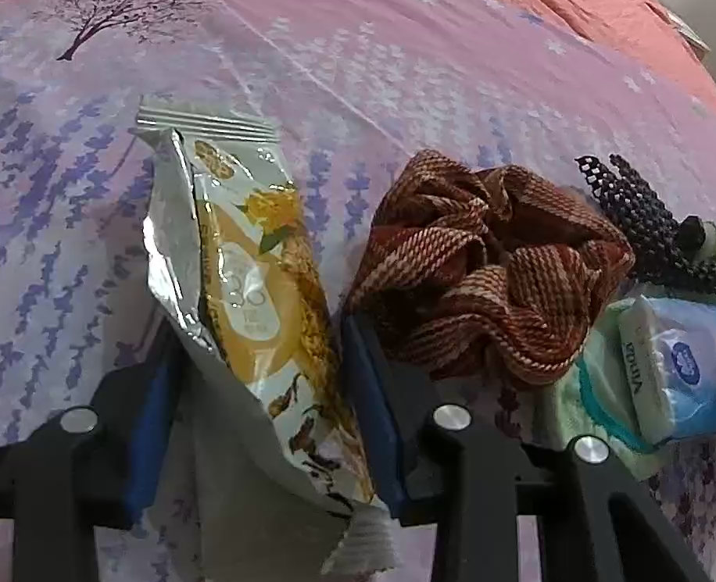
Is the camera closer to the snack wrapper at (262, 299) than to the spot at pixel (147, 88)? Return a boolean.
true
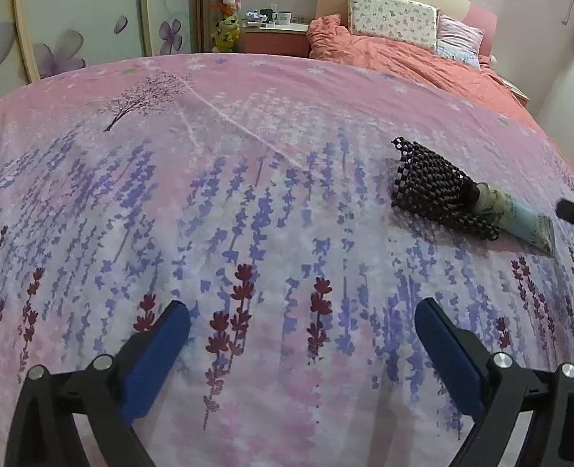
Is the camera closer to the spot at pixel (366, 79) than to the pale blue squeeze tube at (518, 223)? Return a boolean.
false
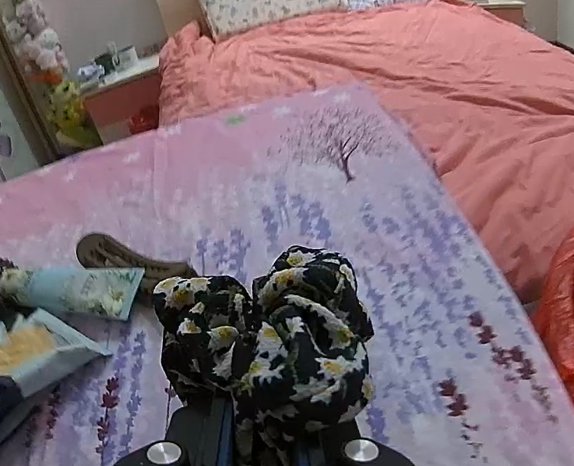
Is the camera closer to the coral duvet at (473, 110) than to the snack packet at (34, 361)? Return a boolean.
false
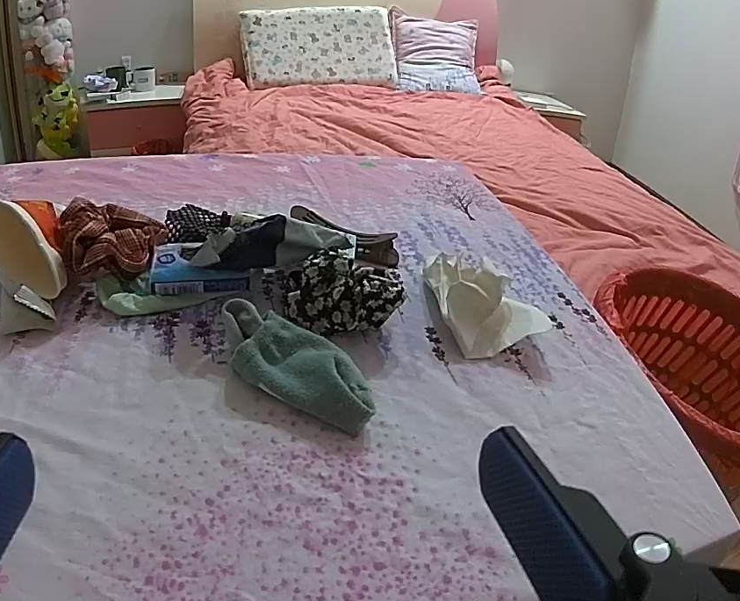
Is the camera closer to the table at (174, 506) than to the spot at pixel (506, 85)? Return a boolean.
true
